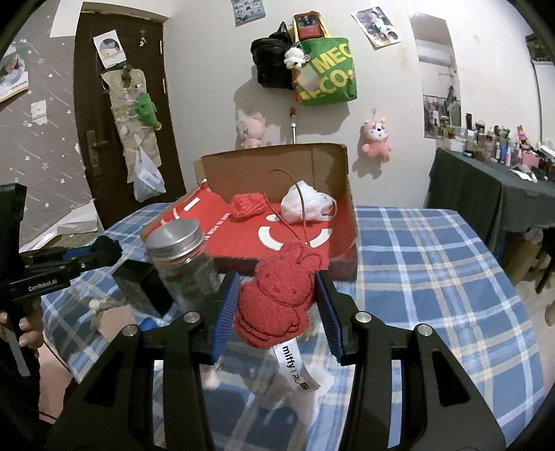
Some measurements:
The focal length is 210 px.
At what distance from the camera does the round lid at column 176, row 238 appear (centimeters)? 16.6
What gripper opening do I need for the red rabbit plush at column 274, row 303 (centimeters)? 4.0
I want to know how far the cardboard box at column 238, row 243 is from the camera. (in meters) 0.381
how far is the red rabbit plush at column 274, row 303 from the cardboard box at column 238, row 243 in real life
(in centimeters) 28.5
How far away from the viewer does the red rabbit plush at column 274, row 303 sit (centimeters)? 10.4
